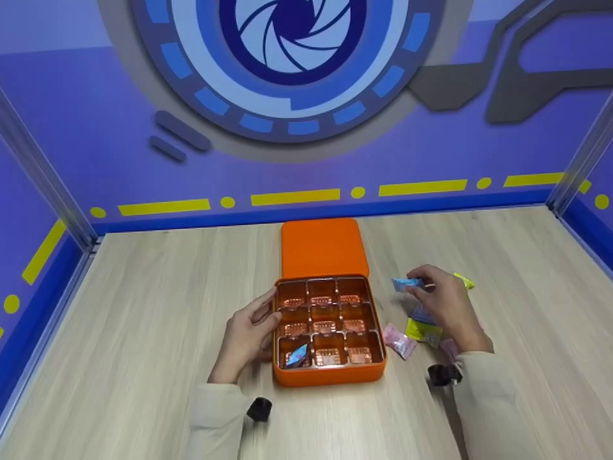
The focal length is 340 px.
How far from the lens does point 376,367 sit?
1.835ft

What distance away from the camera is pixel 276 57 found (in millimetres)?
602

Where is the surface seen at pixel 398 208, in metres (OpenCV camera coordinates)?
(0.232, -0.055, 0.860)

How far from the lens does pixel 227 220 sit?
84.6 centimetres

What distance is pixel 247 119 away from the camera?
0.68 m

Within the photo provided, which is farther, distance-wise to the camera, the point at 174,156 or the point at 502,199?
the point at 502,199

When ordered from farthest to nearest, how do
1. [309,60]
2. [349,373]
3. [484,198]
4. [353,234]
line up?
[484,198], [353,234], [309,60], [349,373]

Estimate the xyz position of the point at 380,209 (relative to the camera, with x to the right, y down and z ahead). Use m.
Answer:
(0.188, -0.051, 0.860)

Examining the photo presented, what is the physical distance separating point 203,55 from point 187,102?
98mm

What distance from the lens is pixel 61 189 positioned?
73.8cm

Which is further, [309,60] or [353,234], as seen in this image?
[353,234]

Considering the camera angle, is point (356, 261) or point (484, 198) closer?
point (356, 261)

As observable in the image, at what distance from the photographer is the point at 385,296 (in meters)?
0.69

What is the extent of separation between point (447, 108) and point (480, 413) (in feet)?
1.81

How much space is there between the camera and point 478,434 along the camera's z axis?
45.9 cm

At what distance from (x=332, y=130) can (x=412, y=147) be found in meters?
0.19

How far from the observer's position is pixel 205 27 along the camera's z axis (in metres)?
0.56

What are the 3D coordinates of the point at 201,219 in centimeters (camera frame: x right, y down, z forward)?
(-26.3, -2.5, 83.5)

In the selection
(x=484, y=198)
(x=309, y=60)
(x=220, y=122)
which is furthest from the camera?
(x=484, y=198)

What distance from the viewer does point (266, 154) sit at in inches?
29.33

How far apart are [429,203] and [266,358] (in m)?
0.55

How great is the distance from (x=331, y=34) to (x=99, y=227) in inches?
27.53

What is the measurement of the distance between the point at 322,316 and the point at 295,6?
0.54 meters
